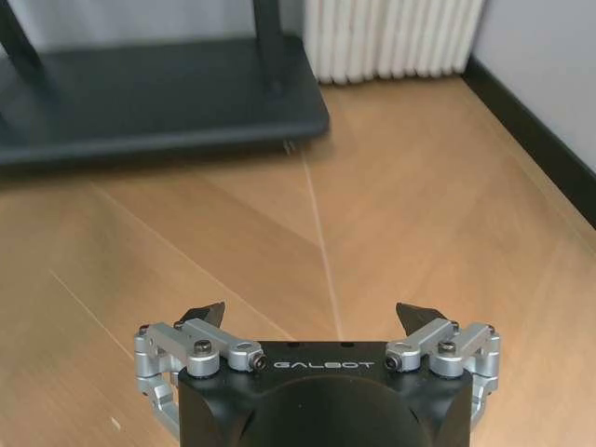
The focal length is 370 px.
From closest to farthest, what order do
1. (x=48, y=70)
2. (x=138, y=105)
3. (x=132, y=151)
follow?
(x=132, y=151), (x=138, y=105), (x=48, y=70)

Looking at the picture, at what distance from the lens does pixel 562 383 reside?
416 millimetres

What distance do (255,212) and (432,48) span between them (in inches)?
22.95

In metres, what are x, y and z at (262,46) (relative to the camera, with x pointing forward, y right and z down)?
(0.638, -0.055, -0.318)

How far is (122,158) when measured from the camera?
0.612 meters

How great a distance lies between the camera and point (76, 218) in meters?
0.601

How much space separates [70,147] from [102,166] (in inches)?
3.88

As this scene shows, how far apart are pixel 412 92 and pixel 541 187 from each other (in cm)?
37.2

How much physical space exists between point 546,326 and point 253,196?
465 millimetres

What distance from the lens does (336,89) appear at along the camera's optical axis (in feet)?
2.872

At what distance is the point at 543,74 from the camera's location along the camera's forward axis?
671 millimetres

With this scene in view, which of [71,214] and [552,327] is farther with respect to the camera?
[71,214]

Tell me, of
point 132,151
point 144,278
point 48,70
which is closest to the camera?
point 144,278

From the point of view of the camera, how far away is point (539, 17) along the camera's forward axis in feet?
2.185

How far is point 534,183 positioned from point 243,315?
1.844ft

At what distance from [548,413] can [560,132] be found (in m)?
0.487

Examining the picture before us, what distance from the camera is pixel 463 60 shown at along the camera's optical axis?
85.5 cm

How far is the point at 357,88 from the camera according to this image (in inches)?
34.72

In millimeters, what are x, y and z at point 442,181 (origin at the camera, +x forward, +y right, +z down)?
(656, 270, -82)

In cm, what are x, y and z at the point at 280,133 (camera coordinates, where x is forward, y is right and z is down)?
(62.0, -2.2, -15.8)

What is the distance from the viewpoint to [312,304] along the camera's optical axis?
0.488 meters

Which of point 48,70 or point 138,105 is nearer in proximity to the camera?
point 138,105
